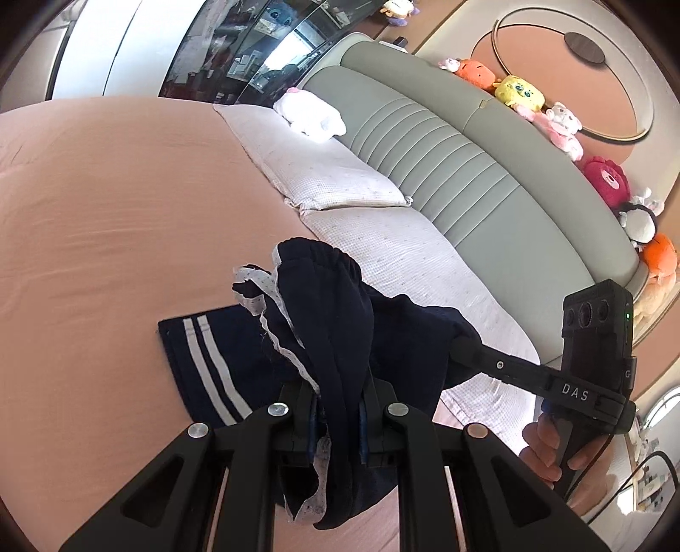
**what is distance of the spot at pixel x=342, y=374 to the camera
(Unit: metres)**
~0.090 metres

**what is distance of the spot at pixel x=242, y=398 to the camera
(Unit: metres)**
~0.229 metres

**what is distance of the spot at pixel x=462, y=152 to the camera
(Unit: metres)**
~0.646 metres

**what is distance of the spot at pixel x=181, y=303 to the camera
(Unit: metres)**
~0.273 metres

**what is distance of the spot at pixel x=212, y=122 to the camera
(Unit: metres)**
~0.643 metres

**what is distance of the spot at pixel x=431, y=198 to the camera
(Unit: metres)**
~0.706 metres

